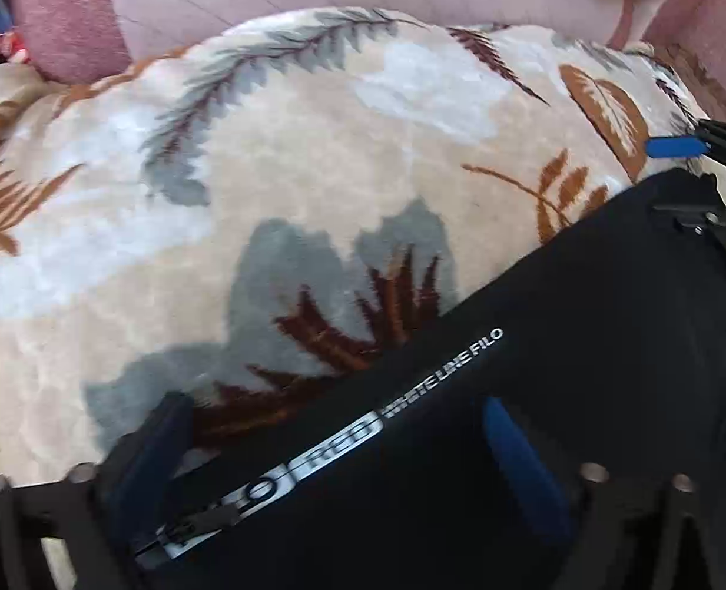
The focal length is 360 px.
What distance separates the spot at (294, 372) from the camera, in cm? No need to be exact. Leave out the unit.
11
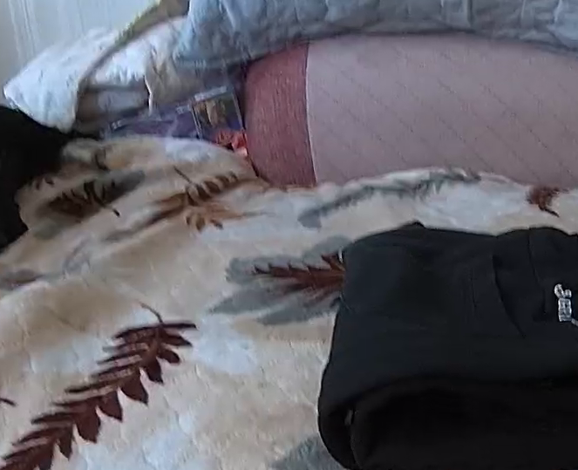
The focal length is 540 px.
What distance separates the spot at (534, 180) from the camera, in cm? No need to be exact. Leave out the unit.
61
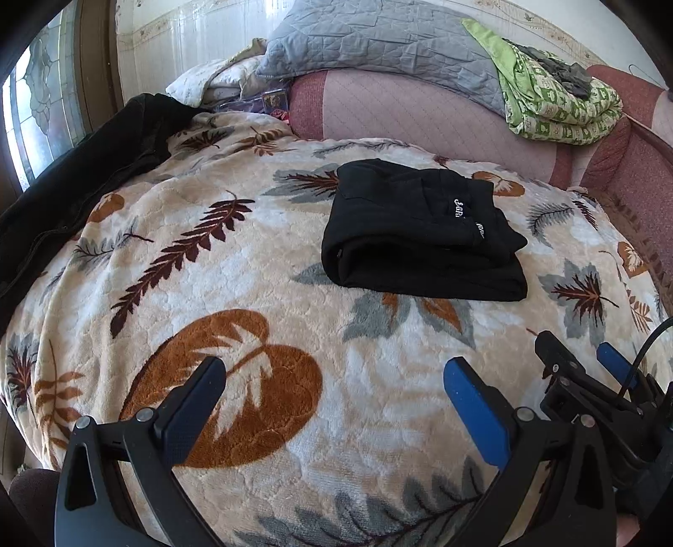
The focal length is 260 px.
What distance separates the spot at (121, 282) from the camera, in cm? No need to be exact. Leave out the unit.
20
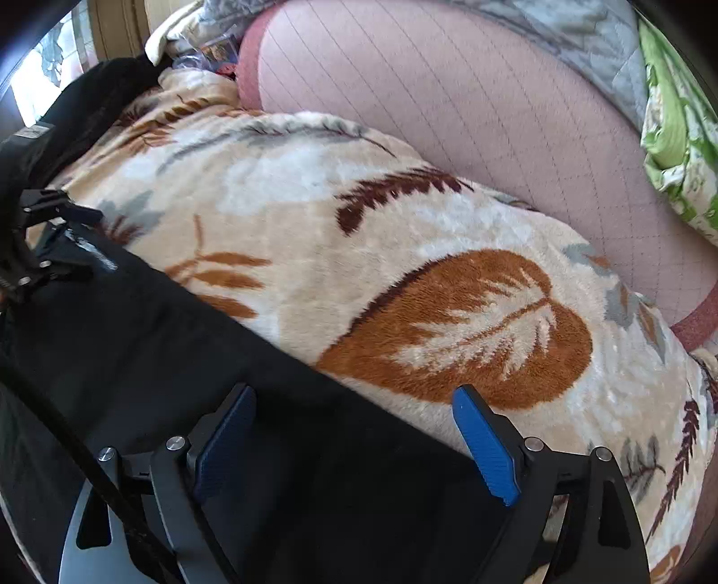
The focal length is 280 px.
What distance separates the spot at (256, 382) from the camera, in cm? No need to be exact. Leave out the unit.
11
